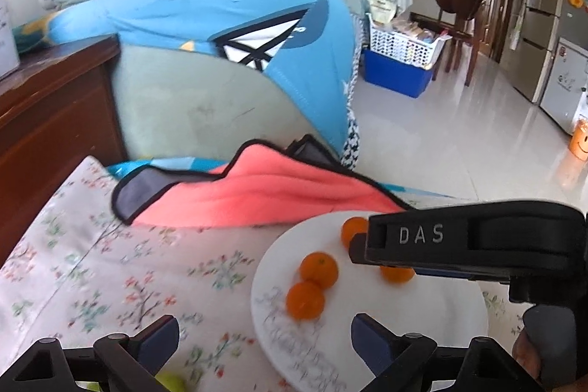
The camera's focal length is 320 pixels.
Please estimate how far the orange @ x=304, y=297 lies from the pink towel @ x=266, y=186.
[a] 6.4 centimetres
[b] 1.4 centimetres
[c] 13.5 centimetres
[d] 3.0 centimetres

c

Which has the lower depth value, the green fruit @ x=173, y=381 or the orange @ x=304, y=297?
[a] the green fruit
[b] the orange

a

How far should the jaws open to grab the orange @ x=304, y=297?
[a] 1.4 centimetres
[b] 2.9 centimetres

b

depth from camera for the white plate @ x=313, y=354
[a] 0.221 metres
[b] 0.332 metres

a

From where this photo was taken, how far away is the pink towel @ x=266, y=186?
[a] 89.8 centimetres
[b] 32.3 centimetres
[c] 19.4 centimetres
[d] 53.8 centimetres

b

